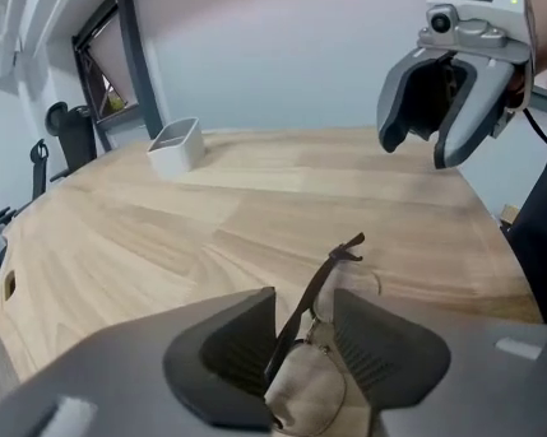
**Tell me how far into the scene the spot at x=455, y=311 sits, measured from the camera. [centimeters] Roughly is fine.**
10 cm

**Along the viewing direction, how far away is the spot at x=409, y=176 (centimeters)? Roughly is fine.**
24 cm

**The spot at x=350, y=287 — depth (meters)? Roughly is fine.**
0.14 m

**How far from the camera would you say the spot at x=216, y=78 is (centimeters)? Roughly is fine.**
88 cm

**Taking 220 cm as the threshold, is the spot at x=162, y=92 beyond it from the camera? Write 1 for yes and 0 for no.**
0

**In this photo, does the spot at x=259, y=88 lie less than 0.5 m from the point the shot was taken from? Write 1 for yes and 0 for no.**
0

